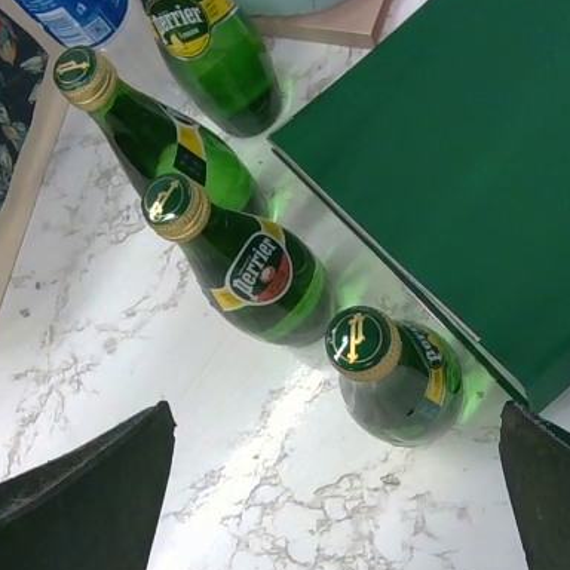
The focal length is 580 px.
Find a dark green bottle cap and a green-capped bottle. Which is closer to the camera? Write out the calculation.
Dark green bottle cap: at (177, 208), depth ≈ 24.8 cm
Green-capped bottle: at (155, 140), depth ≈ 32.4 cm
Depths: 24.8 < 32.4
Answer: dark green bottle cap
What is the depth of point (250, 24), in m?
0.396
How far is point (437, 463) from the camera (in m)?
0.381
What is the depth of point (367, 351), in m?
0.213
